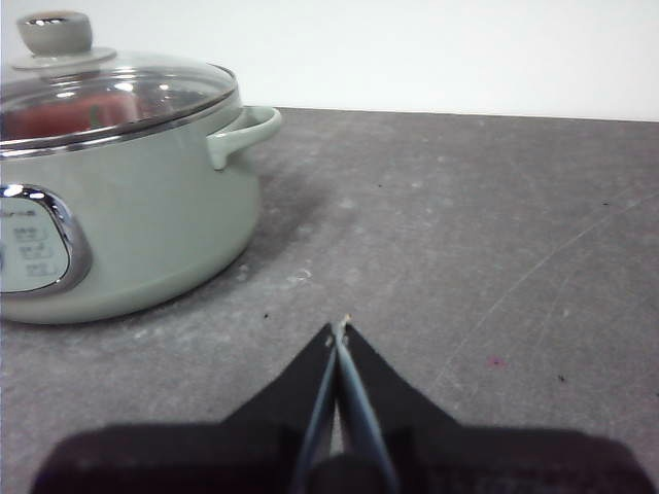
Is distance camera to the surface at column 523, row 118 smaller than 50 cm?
no
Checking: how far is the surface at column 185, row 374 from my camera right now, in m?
Roughly 0.293 m.
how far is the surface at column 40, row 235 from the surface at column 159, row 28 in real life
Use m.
Approximately 0.673 m.
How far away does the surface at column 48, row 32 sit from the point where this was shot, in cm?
It's roughly 31.0 cm from the lens.
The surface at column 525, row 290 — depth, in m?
Estimated at 0.349 m.
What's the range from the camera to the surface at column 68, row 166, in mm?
263 mm, roughly.
